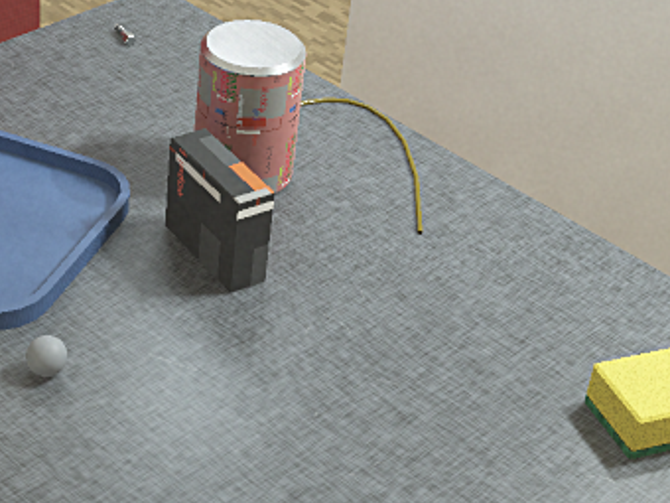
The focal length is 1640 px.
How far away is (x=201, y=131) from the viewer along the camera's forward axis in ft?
3.641

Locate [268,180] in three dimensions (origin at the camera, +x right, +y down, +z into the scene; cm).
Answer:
(-4.7, -5.1, 117.2)

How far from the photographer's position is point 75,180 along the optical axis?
117.1 centimetres

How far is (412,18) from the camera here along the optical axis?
1.632 metres

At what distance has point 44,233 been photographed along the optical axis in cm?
111.7

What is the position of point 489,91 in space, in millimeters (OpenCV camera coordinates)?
(149, -155, 1600)

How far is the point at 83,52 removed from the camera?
132.3 centimetres

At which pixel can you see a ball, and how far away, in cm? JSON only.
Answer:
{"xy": [46, 356], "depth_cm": 98.9}

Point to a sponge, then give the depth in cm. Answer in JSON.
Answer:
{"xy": [669, 399], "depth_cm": 100.4}

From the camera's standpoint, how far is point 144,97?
127.7cm

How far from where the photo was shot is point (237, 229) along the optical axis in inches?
41.75

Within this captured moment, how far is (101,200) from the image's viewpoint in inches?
45.49
